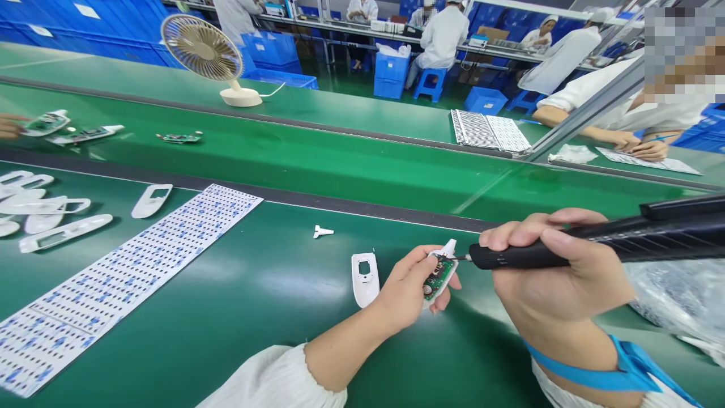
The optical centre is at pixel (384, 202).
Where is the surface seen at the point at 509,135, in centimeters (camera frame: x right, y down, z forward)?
(44.7, -31.8, 63.1)

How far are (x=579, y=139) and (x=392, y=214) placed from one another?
2.983ft

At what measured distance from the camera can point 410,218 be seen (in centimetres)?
34.4

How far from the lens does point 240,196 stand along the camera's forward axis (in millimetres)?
341

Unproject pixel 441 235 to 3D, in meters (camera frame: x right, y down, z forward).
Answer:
(0.108, 0.083, 0.337)

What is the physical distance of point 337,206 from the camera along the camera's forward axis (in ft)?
1.135

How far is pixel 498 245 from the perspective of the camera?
0.155m

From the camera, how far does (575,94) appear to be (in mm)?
661

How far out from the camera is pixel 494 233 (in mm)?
166

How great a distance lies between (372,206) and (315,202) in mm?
113

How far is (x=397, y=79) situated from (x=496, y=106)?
1.341m

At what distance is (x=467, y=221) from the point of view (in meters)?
0.363

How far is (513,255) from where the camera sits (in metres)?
0.154

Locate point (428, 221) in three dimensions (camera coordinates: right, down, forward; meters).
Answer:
(0.086, 0.047, 0.346)

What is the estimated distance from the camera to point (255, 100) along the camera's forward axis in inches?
22.85

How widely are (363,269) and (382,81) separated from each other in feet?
9.454

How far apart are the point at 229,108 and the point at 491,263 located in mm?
919
